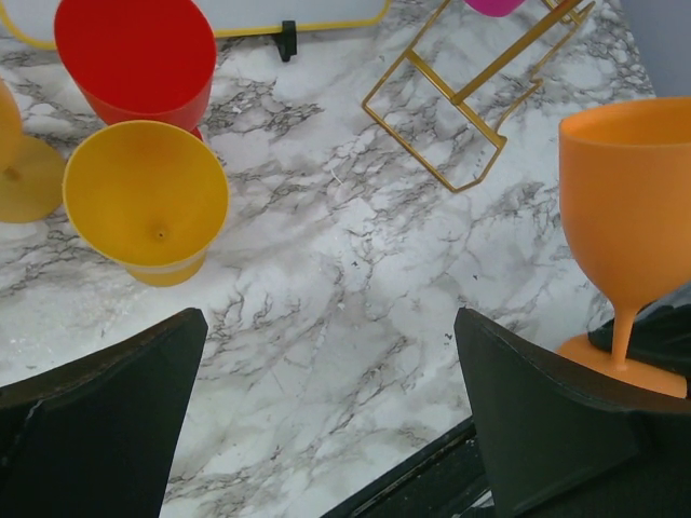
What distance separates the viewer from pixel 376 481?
1.409 ft

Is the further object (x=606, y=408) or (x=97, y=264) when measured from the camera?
(x=97, y=264)

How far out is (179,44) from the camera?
0.259m

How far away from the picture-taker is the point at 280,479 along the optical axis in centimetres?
39.6

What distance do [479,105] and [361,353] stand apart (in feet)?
1.130

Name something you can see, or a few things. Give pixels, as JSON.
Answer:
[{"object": "yellow glass", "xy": [146, 201]}]

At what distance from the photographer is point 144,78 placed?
0.253m

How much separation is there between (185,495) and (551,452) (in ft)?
1.236

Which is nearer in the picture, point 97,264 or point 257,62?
point 97,264

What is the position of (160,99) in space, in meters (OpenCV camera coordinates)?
(-0.112, -0.097, 0.248)

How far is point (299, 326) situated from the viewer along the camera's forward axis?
0.419 meters

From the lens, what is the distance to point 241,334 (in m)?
0.398

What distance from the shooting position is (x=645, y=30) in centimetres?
66.3

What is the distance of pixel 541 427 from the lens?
85 mm

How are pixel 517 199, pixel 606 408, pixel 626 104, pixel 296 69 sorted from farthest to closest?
pixel 517 199 → pixel 296 69 → pixel 626 104 → pixel 606 408

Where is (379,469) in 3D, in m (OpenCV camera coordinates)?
(0.031, 0.211, 0.432)

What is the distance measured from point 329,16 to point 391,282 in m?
0.284

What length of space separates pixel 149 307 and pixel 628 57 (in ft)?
2.503
